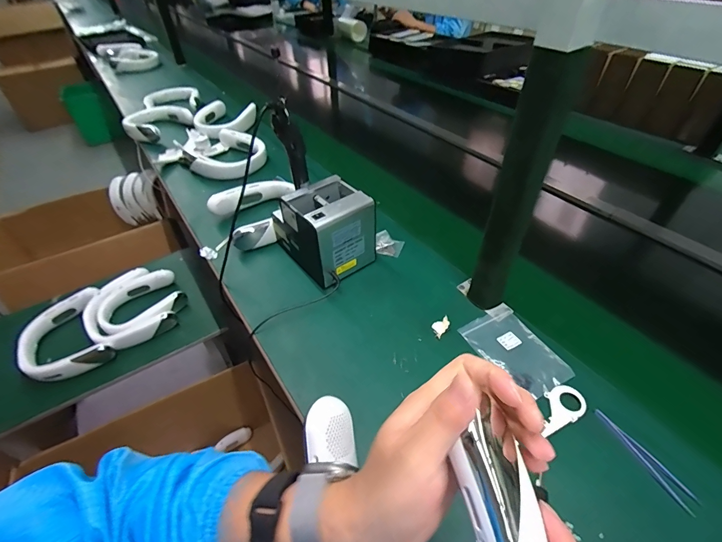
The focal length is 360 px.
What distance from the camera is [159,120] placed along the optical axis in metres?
1.252

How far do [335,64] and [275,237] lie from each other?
214.1cm

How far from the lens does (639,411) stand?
0.673 meters

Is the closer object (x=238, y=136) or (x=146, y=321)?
(x=146, y=321)

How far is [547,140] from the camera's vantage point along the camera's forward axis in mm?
428

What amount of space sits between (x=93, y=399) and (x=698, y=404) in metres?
1.566

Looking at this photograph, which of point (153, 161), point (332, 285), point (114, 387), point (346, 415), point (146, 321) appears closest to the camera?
point (346, 415)

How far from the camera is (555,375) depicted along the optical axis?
0.527 m

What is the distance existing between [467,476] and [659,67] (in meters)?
1.399

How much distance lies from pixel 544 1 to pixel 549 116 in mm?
110

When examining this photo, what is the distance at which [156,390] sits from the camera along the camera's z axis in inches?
48.22

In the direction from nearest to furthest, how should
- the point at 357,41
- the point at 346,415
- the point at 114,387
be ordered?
the point at 346,415 < the point at 114,387 < the point at 357,41

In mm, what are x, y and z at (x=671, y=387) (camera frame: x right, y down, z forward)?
(564, 211, 649)

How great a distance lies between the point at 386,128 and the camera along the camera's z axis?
237.6 centimetres

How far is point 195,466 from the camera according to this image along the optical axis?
290 millimetres

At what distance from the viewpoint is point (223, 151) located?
1105mm

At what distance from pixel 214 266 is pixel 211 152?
20.60 inches

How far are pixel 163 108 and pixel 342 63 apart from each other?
5.046 feet

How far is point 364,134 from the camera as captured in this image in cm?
237.1

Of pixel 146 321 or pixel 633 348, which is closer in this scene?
pixel 633 348

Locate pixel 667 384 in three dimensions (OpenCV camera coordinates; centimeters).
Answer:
(56.2, 20.8, 65.5)

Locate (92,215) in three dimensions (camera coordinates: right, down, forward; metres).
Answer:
(-1.184, -0.243, 1.575)

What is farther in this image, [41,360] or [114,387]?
[114,387]
